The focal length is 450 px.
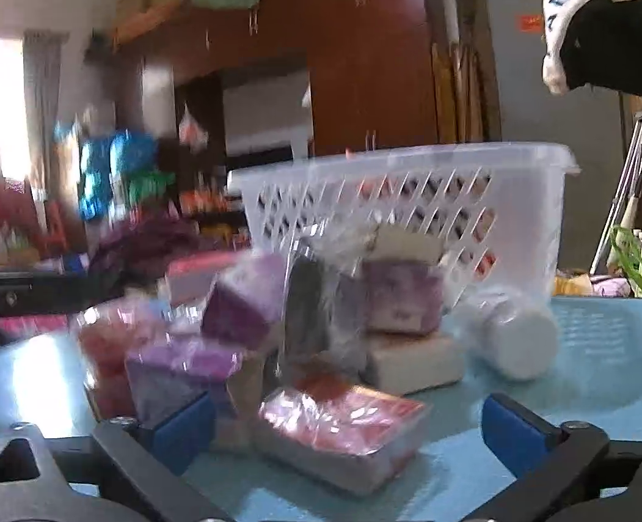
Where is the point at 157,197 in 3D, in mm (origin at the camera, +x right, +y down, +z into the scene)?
(-1220, -481, 3246)

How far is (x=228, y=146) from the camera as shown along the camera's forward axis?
357.5 cm

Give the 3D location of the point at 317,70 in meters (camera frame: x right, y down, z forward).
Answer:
(-0.035, -1.181, 2.662)

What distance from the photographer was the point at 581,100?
2.27 metres

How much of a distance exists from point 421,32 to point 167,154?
2.11 metres

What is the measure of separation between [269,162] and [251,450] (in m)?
3.20

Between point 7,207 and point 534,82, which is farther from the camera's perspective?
point 7,207

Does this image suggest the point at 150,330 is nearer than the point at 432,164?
Yes

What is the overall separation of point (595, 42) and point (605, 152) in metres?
1.51

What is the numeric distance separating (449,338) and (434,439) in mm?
64

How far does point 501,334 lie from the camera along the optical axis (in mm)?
213

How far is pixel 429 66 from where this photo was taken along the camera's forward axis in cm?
235.3

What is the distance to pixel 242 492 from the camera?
0.16 metres

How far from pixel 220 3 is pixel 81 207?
1.89 metres

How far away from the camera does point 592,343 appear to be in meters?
0.26

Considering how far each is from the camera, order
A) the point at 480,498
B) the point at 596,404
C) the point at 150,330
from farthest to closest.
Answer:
the point at 150,330 > the point at 596,404 > the point at 480,498

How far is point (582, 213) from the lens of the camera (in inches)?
93.63

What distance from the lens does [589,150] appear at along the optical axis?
2.31 metres

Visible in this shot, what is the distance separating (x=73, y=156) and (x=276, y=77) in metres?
1.78

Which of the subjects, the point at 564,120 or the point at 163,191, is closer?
the point at 564,120

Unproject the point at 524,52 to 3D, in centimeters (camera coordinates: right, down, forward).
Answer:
(120.1, -128.1, 236.0)

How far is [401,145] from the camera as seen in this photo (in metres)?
2.51

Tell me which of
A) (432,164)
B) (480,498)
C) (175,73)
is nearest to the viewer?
(480,498)
